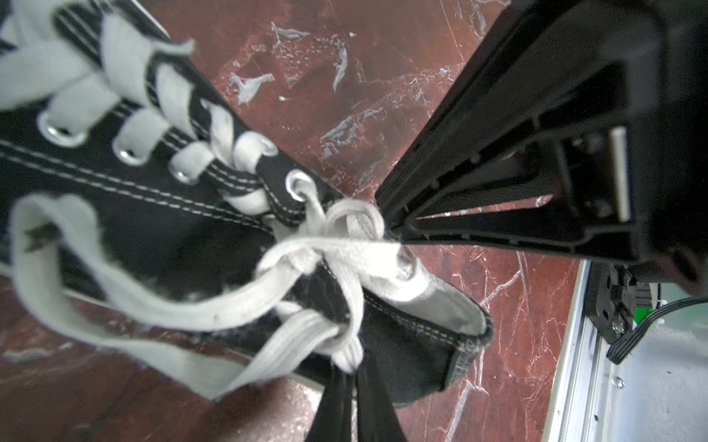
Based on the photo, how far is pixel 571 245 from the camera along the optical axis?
0.248 feet

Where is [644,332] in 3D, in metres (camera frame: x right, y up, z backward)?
(0.302, -0.109, -0.256)

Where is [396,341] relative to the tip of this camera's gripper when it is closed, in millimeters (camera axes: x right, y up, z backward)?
(18, 3, -8)

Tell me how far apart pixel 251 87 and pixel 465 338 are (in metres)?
0.149

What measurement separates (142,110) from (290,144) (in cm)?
7.2

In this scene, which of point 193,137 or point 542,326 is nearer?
point 193,137

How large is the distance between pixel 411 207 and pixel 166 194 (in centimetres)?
8.4

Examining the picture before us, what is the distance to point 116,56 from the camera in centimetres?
6.6

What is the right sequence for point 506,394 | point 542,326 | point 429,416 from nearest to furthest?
point 429,416
point 506,394
point 542,326

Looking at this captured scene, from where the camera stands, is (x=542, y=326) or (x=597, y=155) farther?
(x=542, y=326)

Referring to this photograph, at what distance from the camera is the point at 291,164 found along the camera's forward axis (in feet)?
0.256

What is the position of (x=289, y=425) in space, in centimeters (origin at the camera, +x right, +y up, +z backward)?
(-2.9, -8.9, -11.4)

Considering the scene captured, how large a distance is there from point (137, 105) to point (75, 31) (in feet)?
0.065

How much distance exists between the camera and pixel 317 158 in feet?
0.471

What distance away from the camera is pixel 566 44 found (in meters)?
0.052

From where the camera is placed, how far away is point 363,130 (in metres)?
0.162

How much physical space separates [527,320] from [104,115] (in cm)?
27.6

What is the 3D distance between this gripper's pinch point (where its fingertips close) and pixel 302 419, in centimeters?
5.0

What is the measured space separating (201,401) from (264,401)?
25mm

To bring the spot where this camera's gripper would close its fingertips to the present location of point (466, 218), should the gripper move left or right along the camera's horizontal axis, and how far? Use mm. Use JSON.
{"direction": "right", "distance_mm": 43}

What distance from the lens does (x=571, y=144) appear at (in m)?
0.063

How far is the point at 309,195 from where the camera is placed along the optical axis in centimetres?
7.5

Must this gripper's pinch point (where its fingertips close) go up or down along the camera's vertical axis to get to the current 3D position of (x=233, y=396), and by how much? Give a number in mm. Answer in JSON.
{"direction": "down", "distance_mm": 21}

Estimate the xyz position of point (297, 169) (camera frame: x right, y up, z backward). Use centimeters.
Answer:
(-1.7, 1.5, -7.8)

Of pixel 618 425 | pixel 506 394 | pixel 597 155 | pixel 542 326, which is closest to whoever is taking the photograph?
pixel 597 155

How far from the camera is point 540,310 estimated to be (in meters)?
0.215

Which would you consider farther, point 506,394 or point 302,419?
point 506,394
